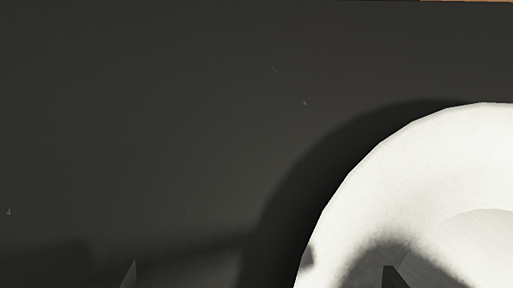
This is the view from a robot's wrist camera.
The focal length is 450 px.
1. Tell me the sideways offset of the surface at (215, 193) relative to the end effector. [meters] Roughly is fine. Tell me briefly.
Roughly 0.02 m left.
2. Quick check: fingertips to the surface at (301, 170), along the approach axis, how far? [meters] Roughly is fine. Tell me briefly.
0.06 m.
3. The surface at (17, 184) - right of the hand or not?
no
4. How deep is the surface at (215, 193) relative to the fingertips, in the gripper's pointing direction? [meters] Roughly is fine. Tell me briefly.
0.04 m.
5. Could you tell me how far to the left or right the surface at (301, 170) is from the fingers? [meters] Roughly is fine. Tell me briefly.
Should be 0.02 m right.
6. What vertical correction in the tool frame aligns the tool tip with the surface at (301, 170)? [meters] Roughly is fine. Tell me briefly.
Go 0.02 m up.
